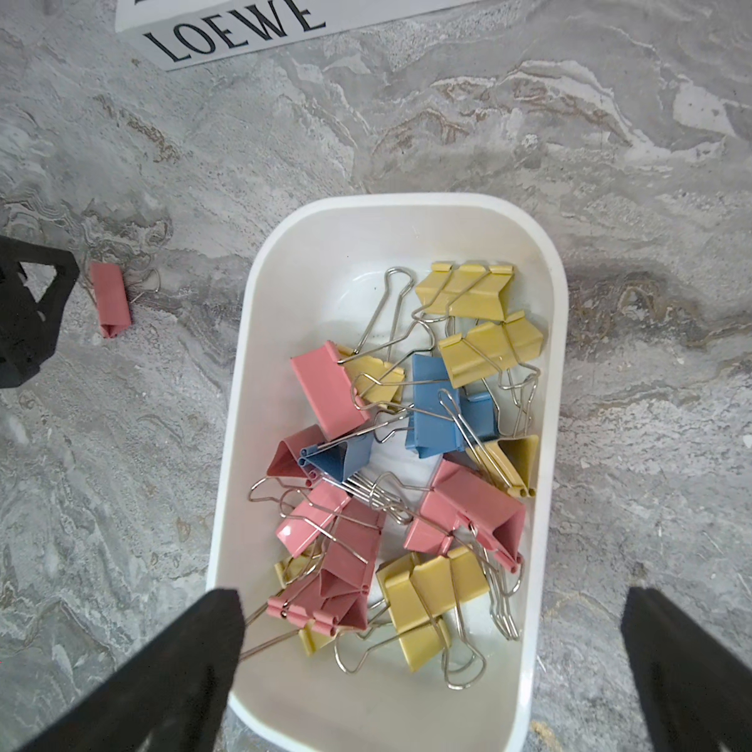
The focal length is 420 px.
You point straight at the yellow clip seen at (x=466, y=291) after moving 1 centimetre to the right and 2 centimetres up.
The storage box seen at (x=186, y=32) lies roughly 40 centimetres from the fingertips.
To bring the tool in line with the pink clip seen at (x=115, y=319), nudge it left.
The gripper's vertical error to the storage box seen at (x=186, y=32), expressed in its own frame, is 16 centimetres up.
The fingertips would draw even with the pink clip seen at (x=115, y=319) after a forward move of 24 centimetres.
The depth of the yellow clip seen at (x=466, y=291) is 23 centimetres.
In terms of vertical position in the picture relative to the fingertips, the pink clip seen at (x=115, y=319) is further up.
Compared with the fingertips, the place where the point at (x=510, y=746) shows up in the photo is lower.
